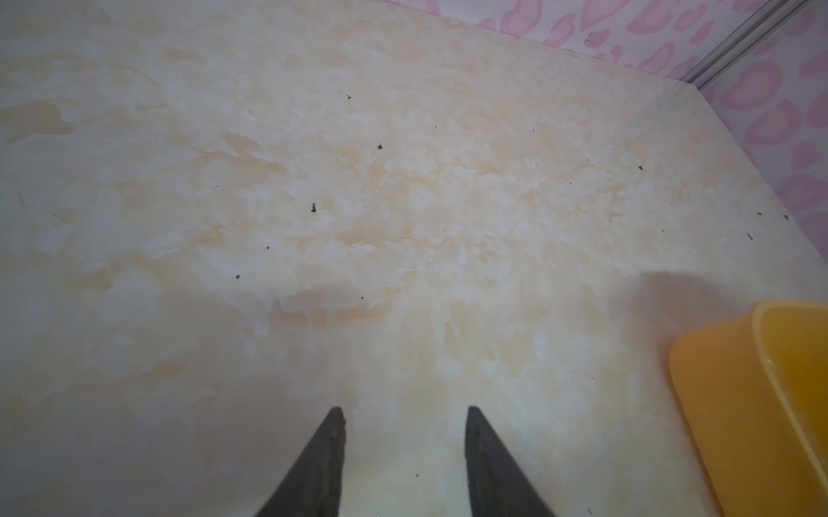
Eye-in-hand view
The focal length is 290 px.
Sideways distance, fingertips to the yellow tray at x=738, y=403?
[A] 22 centimetres to the right
[B] 22 centimetres to the left
Answer: [A]
How far to go forward till I'm level with the yellow tray at x=738, y=403?
[A] 7 centimetres
[B] 12 centimetres
Answer: [A]
